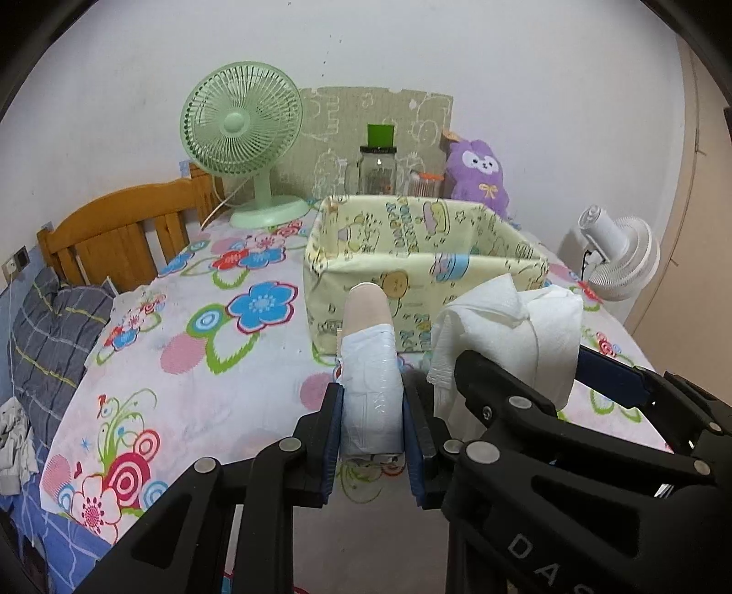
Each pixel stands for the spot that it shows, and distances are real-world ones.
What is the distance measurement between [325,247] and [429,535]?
0.801ft

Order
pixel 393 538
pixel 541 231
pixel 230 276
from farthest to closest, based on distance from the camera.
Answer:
pixel 541 231 → pixel 230 276 → pixel 393 538

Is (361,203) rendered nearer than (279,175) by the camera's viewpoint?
Yes

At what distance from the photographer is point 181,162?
0.520 metres

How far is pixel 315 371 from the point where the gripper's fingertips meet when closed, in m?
0.112

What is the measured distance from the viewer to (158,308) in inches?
11.46

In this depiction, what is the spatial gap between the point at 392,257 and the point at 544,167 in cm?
73.5

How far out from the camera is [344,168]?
0.601 metres

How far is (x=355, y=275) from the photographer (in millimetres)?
185

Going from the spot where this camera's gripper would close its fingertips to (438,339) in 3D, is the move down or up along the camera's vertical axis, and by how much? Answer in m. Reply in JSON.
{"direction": "up", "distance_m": 0.027}

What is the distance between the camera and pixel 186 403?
0.196 metres

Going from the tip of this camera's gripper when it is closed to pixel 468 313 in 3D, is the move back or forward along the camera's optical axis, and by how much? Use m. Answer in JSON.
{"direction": "back", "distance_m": 0.031}

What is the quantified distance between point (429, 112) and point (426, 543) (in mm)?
740

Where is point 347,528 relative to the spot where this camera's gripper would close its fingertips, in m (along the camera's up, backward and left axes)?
(-0.091, -0.005, 0.013)

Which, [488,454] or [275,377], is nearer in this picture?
[488,454]

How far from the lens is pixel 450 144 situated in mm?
549

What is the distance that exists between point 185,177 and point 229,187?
12.6 centimetres

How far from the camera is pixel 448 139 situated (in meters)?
0.538

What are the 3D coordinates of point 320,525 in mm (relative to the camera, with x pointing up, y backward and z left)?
(-125, -136, 29)

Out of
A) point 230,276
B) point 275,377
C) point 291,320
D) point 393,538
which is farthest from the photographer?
point 230,276

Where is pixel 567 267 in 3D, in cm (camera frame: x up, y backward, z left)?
(9.4, -41.3, -36.0)

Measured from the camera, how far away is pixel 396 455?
97mm

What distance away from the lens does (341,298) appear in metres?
0.197

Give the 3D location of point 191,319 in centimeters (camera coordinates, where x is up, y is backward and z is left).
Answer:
(0.0, -28.0, 20.5)

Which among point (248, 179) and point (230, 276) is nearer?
point (230, 276)

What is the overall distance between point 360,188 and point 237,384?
43.7 centimetres

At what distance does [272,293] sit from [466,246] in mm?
246
